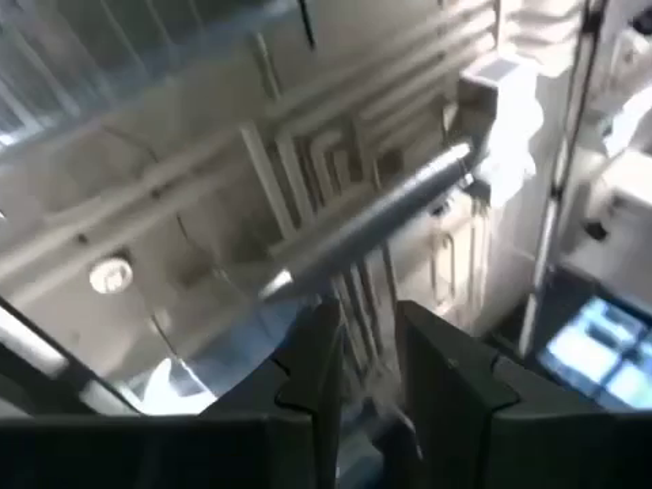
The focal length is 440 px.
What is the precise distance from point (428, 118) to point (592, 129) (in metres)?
1.565

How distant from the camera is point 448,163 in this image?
6.252ft

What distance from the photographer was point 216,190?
138.2 centimetres

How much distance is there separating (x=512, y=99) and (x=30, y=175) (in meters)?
1.786

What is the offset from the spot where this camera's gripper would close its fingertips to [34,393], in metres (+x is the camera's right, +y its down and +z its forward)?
(-0.652, 0.308, 0.868)

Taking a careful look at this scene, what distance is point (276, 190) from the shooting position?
4.973ft

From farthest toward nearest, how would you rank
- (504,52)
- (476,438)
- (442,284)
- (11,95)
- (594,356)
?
(594,356)
(442,284)
(504,52)
(11,95)
(476,438)

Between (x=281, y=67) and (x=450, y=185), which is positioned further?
(x=450, y=185)

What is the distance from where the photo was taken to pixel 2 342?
2.919 ft

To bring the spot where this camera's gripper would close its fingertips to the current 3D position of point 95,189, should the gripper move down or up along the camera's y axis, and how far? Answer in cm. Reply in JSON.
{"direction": "up", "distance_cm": 16.1}

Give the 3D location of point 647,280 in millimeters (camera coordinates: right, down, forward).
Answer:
(2674, 299, 3566)

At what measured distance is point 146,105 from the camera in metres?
1.141

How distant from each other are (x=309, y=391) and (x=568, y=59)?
2.583 m

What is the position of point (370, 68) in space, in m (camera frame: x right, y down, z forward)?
(0.153, -0.604, 1.512)

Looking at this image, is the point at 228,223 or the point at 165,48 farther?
the point at 228,223

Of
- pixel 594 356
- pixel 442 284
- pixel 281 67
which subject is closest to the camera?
pixel 281 67

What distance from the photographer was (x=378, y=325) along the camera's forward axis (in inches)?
101.40

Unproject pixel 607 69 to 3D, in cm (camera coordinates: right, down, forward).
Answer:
(158.8, -98.3, 242.1)

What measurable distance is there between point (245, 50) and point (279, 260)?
0.737 m

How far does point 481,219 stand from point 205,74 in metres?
1.850

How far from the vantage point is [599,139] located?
276.2cm

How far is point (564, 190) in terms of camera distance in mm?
2872

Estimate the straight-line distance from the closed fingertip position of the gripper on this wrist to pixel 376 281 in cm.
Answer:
227.1

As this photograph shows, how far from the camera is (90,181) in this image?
1.132 m

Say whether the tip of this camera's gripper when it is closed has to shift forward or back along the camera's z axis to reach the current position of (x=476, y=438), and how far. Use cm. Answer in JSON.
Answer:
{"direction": "back", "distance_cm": 4.4}

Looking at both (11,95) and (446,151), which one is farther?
(446,151)

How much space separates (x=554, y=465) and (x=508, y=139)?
2.245 m
